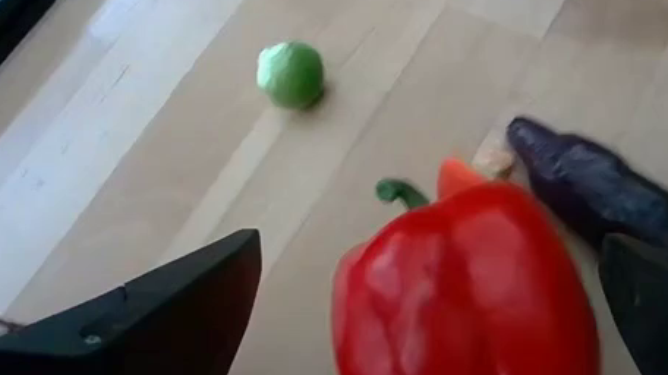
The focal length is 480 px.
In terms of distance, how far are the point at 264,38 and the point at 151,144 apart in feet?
0.238

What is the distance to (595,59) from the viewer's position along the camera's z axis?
189 millimetres

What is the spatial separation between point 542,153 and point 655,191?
3.9 cm

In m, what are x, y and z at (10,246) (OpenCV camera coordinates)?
(-0.146, 0.027, 0.232)

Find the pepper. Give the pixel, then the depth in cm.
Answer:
[470,311], 11.2 cm

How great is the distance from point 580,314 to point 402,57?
138mm

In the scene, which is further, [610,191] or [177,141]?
[177,141]

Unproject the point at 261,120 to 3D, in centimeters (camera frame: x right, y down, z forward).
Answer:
(-3.2, -3.0, 22.0)

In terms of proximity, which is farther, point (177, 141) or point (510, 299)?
point (177, 141)

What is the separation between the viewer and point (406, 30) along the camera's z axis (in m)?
0.216

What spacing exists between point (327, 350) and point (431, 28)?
0.146 meters

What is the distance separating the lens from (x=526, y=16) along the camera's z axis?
0.203m

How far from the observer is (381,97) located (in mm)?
208

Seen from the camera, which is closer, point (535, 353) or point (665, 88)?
point (535, 353)

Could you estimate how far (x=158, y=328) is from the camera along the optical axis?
2.93 inches

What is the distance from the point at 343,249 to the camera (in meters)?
0.193

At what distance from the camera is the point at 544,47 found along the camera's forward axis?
196mm

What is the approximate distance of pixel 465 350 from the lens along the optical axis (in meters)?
0.110
